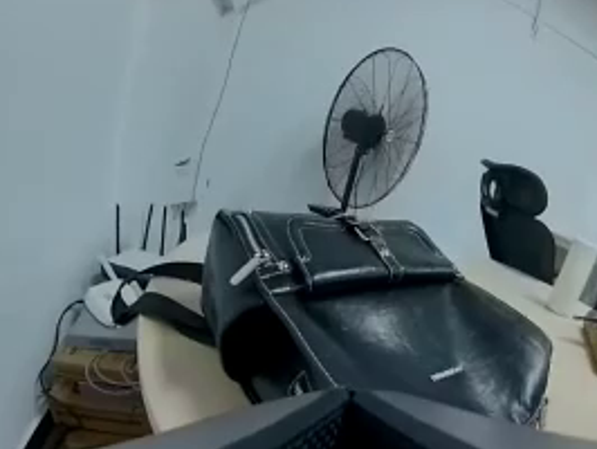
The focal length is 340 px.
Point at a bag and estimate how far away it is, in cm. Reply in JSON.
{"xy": [308, 304], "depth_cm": 26.2}
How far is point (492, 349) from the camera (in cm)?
29.0
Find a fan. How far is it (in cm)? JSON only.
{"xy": [378, 108], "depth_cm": 159.4}
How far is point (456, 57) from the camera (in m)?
1.74
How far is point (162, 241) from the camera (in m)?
1.40
